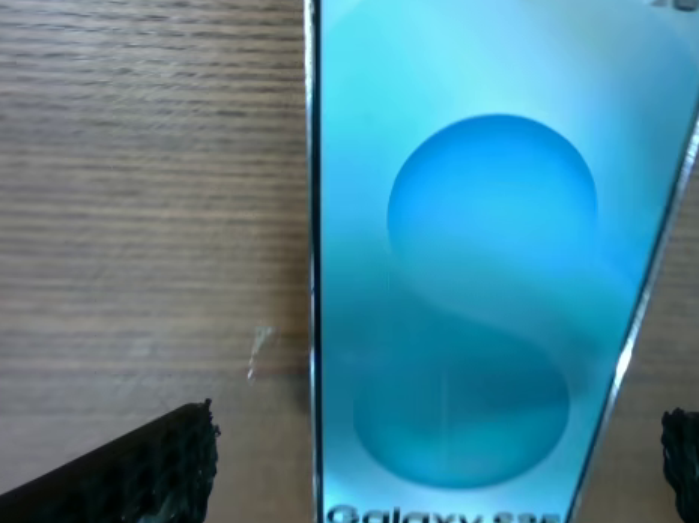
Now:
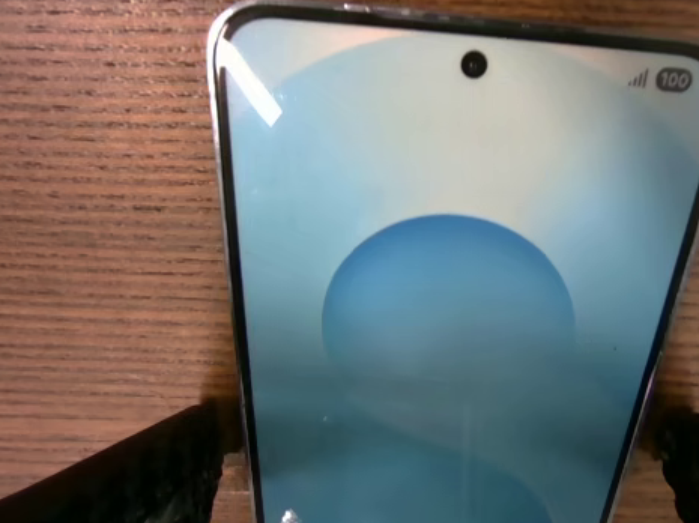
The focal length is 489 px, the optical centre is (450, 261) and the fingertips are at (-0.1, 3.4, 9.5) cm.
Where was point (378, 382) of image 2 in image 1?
[434, 262]
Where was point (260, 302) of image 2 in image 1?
[335, 195]
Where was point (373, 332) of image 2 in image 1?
[433, 217]
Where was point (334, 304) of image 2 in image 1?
[399, 194]
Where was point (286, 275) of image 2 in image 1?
[360, 169]
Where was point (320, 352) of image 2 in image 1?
[384, 239]
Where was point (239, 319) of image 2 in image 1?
[316, 210]
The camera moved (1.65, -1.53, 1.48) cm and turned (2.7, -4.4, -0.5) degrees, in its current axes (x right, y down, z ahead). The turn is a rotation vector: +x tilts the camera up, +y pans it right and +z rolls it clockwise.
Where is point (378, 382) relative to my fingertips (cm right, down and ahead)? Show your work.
Same point in image 1: (434, 262)
Lens distortion: small
Without the rotation = (434, 262) rotated by (-2.7, 4.4, 0.5) degrees = (471, 285)
Disparity in y = 285 - 382 = -97 px
Pixels from centre = 285 - 261 = 24 px
Depth = (focal length * move down - pixels from centre * move ahead) / disparity = (489 * (-1.53) - 24 * 1.48) / (-97) = (-748.17 - 35.52) / (-97) = -783.69 / (-97) = 8.1 cm
Right of the camera = (x - centre x) * depth / focal length = (378 - 450) * 8.1 / 489 = -1.2 cm
Down from the camera = (y - centre y) * depth / focal length = (382 - 261) * 8.1 / 489 = 2.0 cm
Offset = (right, down, depth) - fingertips = (-1.2, 2.0, 8.1) - (-0.1, 3.4, 9.5) = (-1.1, -1.4, -1.4) cm
Is that point where the fingertips would close? no
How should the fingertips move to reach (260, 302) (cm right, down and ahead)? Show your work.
Same point in image 1: (335, 195)
Lens distortion: small
Without the rotation = (335, 195) rotated by (-2.7, 4.4, 0.5) degrees = (375, 218)
Disparity in x = 375 - 260 = 115 px
Pixels from centre = 375 - 450 = -75 px
Depth = (focal length * move right - pixels from centre * move ahead) / disparity = (489 * 1.65 - (-75) * 1.48) / 115 = (806.85 - (-111)) / 115 = 917.85 / 115 = 8.0 cm
Right of the camera = (x - centre x) * depth / focal length = (260 - 450) * 8.0 / 489 = -3.1 cm
Down from the camera = (y - centre y) * depth / focal length = (302 - 261) * 8.0 / 489 = 0.7 cm
Offset = (right, down, depth) - fingertips = (-3.1, 0.7, 8.0) - (-0.1, 3.4, 9.5) = (-3.0, -2.7, -1.5) cm
Is that point where the fingertips would close? no
